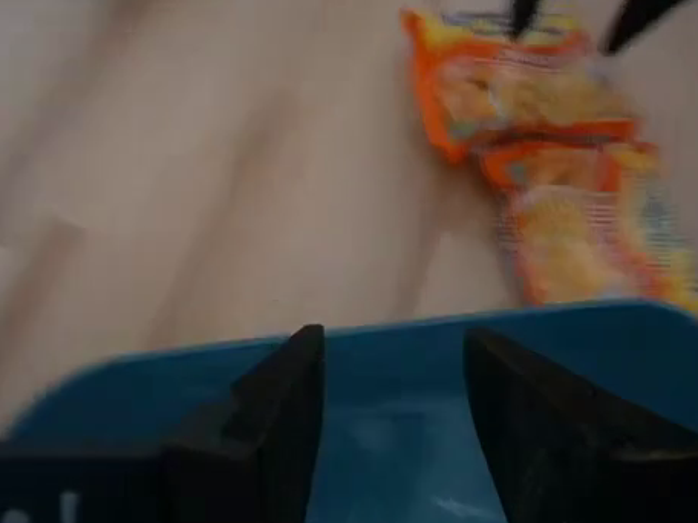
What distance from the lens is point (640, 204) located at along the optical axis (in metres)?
0.296

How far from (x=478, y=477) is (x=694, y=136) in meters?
0.322

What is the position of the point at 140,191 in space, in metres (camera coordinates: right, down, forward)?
(-0.135, -0.045, 0.321)

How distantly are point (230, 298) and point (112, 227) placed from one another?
0.088m

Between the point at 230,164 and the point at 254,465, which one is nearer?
the point at 254,465

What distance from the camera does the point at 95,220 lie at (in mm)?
312

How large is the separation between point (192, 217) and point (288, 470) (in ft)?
0.890

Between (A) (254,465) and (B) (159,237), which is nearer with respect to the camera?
(A) (254,465)

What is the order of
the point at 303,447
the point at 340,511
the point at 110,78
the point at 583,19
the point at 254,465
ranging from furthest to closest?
the point at 583,19
the point at 110,78
the point at 340,511
the point at 303,447
the point at 254,465

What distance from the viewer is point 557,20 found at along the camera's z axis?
0.360m

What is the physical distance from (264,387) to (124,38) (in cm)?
36.9

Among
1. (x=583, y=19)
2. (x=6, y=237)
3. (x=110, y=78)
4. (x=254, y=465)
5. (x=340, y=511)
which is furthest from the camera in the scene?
(x=583, y=19)

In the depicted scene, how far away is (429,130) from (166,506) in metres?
0.313

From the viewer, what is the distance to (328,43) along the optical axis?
0.378 meters

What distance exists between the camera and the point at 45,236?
0.305 metres

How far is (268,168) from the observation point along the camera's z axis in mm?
337

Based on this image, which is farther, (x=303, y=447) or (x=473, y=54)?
(x=473, y=54)

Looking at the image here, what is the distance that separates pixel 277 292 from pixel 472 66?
0.197 meters

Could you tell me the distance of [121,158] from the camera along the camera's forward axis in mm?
327

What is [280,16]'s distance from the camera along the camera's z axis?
382 mm

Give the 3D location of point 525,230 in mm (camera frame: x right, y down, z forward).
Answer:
(110, -20, 307)

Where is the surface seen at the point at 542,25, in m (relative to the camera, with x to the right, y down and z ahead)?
(0.140, -0.171, 0.354)

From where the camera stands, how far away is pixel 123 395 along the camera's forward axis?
0.595 feet
